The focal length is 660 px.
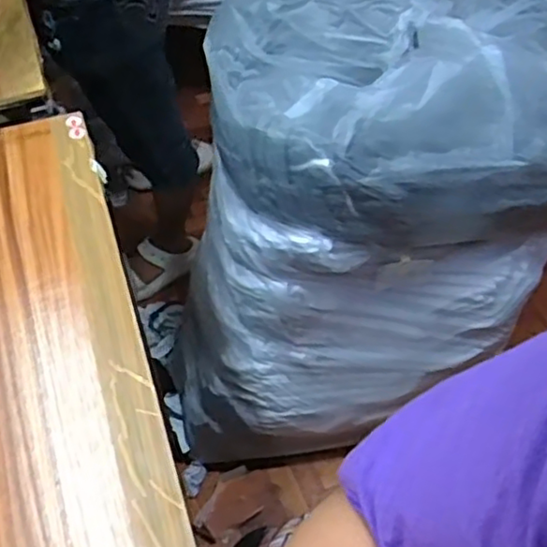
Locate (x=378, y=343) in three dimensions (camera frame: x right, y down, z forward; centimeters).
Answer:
(16.5, 11.0, 103.0)

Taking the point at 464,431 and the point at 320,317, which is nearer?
the point at 464,431

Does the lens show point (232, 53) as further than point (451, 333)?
No

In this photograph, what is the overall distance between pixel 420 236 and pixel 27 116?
0.48 metres

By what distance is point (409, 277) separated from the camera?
0.92m

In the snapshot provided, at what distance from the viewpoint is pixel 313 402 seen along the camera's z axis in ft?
3.71

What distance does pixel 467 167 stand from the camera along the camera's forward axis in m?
0.74

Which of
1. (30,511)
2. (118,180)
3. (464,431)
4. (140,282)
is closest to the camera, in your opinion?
(464,431)

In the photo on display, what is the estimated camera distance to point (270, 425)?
1.17 m

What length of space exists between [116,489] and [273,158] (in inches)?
17.33

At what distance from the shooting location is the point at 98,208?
58.0cm

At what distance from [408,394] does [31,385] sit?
803 millimetres

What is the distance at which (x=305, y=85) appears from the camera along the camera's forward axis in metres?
0.82

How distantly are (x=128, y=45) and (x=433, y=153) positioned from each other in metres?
0.54

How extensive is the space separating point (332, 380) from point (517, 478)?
86.0cm

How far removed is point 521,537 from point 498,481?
0.82 inches

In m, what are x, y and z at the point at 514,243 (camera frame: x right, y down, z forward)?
(0.335, -0.041, 0.921)

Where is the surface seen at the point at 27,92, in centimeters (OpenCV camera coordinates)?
(-24.3, -17.9, 64.7)

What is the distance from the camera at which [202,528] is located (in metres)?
1.24

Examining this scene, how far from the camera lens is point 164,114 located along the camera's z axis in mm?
1205

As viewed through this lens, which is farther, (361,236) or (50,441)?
(361,236)

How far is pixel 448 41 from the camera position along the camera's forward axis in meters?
0.83

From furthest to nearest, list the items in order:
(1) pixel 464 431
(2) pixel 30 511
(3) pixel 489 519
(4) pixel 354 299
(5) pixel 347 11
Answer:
(4) pixel 354 299 > (5) pixel 347 11 > (2) pixel 30 511 > (1) pixel 464 431 > (3) pixel 489 519
